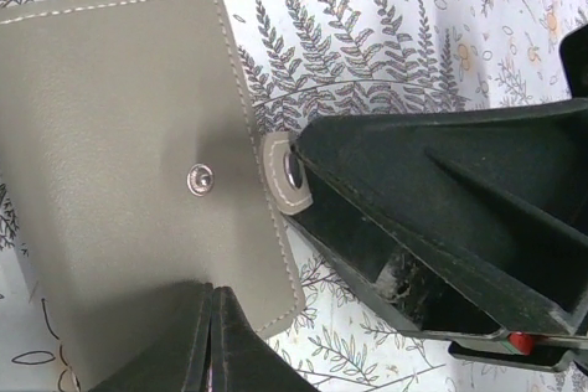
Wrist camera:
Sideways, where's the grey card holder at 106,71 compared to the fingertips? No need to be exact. 1 in left, roughly.
